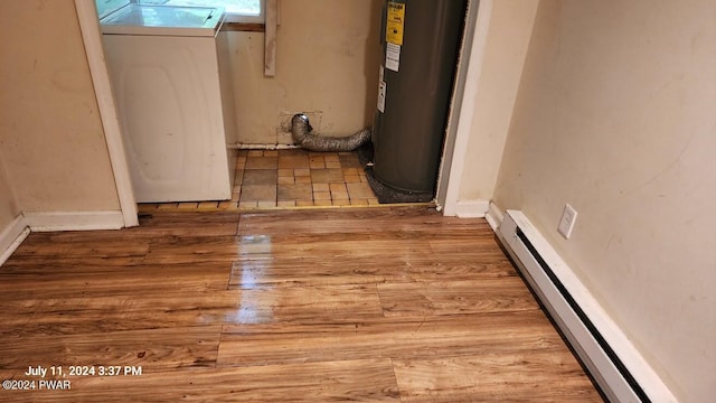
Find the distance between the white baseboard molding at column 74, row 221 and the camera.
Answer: That's 10.9 ft.
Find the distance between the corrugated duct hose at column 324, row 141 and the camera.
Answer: That's 14.9 ft.
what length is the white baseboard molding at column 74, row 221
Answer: Looks like 2.0 ft.
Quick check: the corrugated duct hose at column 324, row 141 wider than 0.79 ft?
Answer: No
